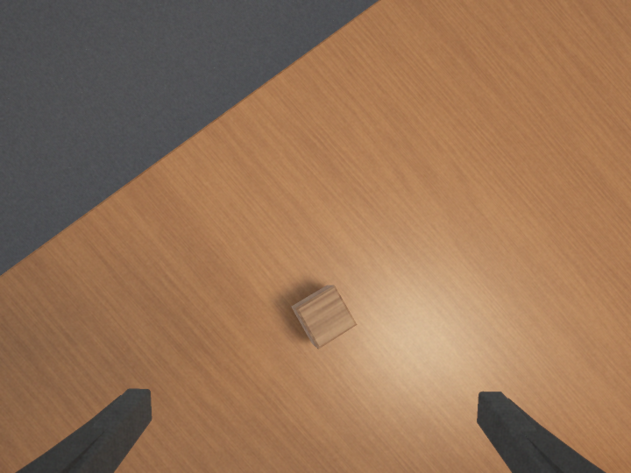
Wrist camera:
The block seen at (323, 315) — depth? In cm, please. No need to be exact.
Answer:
Approximately 24cm.
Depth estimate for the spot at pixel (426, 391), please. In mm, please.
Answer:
Approximately 277mm.
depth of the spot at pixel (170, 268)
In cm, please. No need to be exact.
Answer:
Approximately 26cm.
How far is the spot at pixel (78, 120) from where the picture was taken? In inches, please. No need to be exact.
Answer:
Approximately 34in.
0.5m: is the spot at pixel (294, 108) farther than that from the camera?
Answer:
No.
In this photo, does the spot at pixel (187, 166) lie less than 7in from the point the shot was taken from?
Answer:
No.
